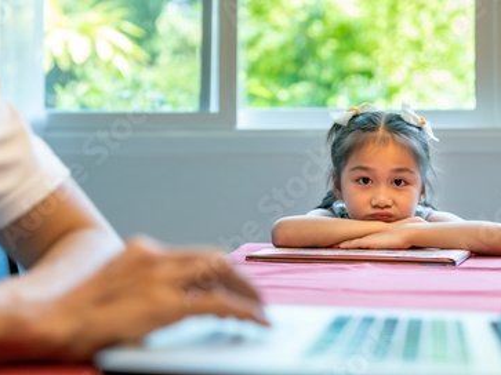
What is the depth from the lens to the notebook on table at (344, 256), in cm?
128.1
